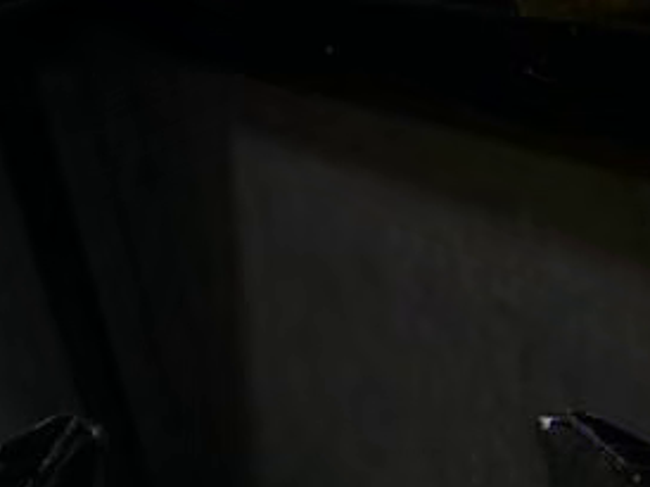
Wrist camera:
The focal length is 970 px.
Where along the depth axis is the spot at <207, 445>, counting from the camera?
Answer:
891mm
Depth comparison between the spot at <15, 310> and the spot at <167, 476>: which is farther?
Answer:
The spot at <167, 476>
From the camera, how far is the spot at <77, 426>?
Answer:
103mm
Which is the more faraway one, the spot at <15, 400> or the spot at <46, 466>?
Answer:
The spot at <15, 400>
